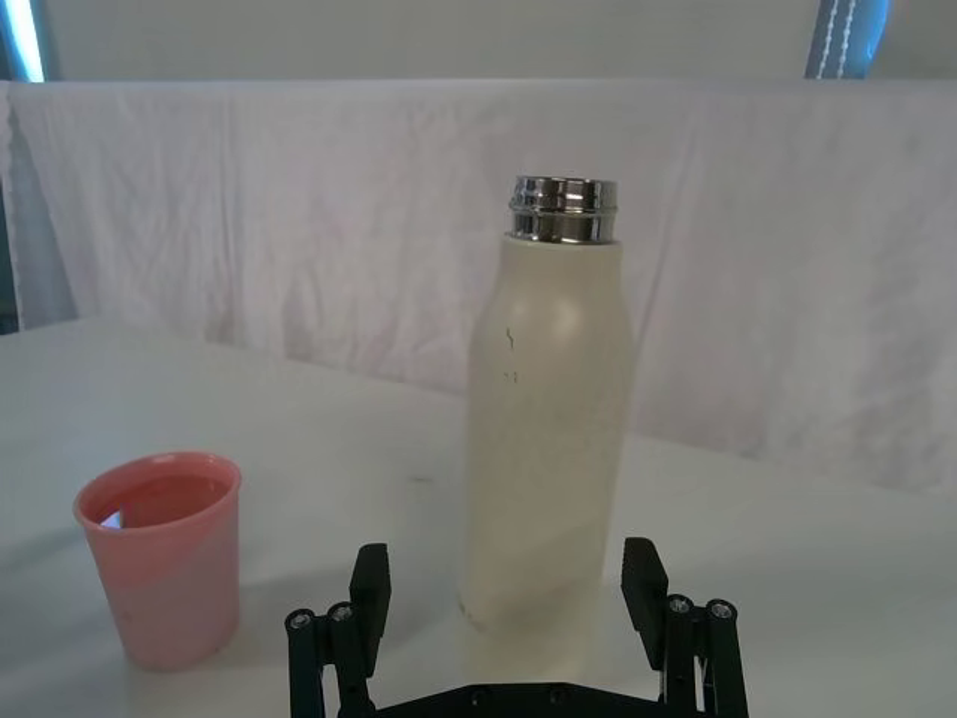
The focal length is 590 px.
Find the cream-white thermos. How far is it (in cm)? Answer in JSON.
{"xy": [545, 425], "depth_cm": 21.8}
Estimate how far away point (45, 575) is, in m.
0.33
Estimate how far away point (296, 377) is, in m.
0.63
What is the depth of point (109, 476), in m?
0.27
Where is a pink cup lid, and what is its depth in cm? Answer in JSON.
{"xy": [160, 557], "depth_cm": 24.4}
